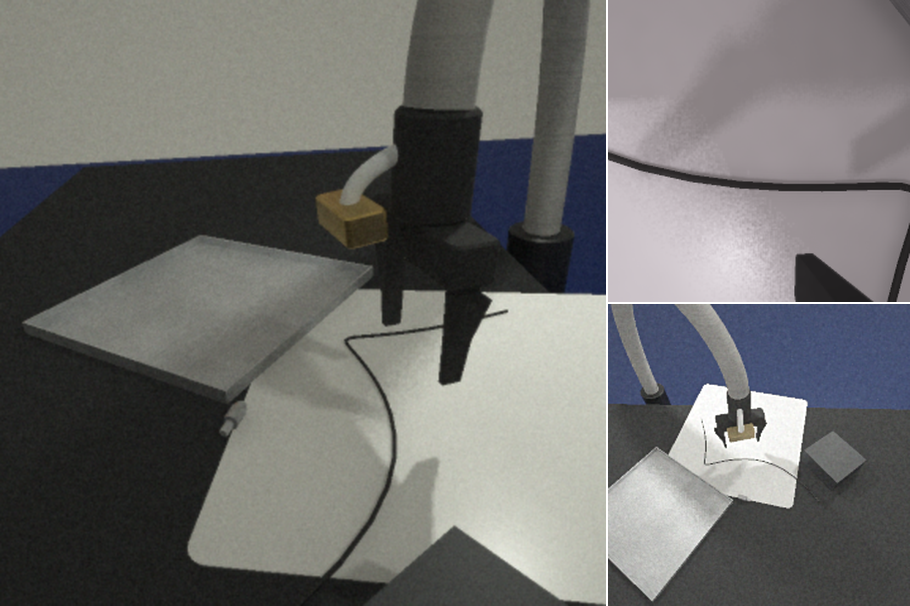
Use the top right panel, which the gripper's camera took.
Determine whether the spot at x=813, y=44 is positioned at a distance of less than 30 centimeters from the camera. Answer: Yes
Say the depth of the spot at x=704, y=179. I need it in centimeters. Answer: 16.4 centimeters
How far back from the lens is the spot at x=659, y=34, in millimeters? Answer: 153 millimeters
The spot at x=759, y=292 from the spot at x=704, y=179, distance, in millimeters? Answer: 66 millimeters
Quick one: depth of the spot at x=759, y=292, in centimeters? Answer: 18.1 centimeters
